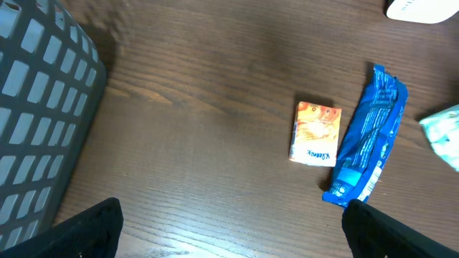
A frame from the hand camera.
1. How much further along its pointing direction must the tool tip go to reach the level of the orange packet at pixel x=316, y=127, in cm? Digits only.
18.8
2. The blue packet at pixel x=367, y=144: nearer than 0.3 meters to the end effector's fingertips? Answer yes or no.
Yes
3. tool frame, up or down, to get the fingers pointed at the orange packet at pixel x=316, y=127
down
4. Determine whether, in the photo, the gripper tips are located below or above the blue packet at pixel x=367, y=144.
Below
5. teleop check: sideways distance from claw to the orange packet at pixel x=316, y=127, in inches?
right 4.1
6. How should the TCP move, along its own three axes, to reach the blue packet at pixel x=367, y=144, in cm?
right 16.7; down 6.9; forward 17.7
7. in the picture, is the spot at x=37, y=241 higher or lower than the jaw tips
Lower
